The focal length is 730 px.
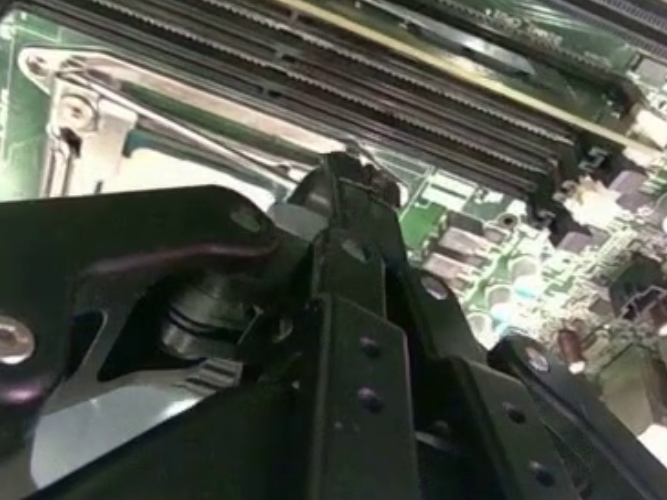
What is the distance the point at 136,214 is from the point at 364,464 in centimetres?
4.6

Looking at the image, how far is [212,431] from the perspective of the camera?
76mm

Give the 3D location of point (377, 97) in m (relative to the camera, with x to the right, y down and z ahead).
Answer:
(0.010, -0.035, 0.167)

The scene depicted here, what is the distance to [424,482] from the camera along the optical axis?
0.085 m

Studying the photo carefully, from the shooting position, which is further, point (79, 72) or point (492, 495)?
point (79, 72)

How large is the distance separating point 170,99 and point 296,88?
3.1 centimetres

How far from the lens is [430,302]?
120 millimetres

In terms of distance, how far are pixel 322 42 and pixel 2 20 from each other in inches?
2.98

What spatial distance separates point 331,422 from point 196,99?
117mm

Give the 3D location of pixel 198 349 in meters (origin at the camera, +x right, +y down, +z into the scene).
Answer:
(-0.020, 0.014, 0.105)

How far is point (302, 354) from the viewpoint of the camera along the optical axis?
0.091 metres

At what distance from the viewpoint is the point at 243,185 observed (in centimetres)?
18.4

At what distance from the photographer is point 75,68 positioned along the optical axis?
169 mm

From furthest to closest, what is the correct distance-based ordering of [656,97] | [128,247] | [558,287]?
[558,287]
[656,97]
[128,247]

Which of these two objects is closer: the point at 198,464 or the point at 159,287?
the point at 198,464

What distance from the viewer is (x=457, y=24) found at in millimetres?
156

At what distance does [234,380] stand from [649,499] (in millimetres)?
60

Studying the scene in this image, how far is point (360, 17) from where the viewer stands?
0.146 metres

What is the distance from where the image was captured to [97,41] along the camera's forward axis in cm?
16.6

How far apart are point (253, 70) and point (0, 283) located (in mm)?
104

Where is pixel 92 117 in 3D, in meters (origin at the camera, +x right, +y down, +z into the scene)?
(-0.059, -0.032, 0.174)

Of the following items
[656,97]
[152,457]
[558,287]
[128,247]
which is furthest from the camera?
[558,287]
